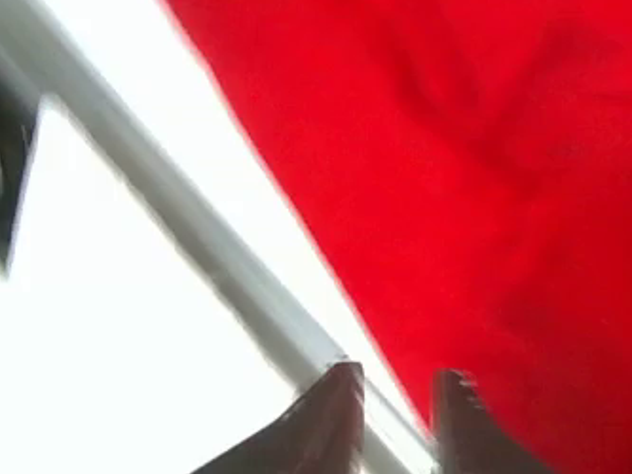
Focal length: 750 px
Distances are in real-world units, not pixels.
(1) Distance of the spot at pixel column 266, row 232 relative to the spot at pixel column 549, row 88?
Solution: around 135 millimeters
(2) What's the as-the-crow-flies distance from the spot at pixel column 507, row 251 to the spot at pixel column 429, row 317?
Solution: around 41 millimeters
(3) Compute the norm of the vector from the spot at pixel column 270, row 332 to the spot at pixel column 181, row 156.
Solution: around 83 millimeters
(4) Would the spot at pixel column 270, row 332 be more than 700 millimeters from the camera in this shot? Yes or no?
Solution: no
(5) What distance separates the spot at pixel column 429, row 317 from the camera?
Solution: around 246 millimeters
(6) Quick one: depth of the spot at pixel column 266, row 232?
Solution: around 299 millimeters
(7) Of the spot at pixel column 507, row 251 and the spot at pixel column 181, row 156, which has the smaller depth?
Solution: the spot at pixel column 507, row 251
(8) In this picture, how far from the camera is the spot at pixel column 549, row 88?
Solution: around 200 millimeters
